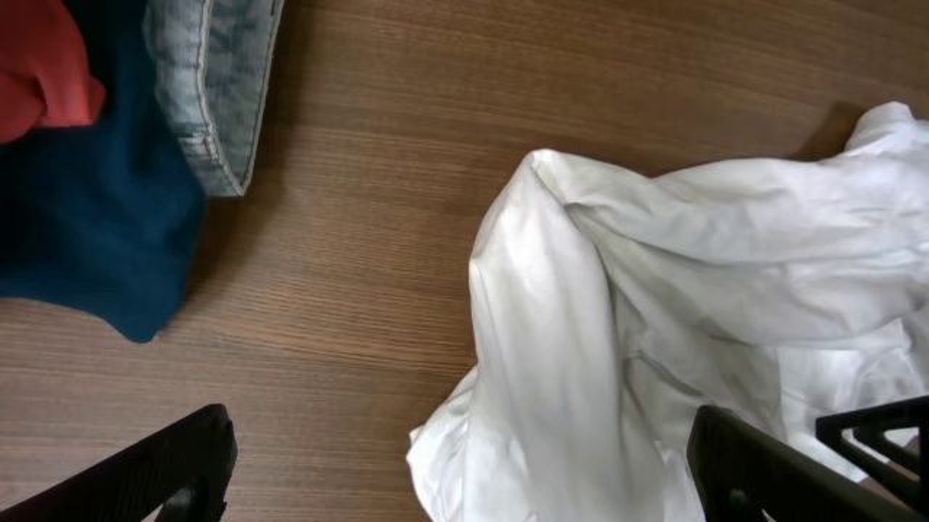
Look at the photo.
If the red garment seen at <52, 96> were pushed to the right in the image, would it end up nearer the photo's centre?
Yes
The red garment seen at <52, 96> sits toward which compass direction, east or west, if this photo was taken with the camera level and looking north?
West
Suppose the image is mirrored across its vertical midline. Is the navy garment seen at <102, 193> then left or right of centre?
Right
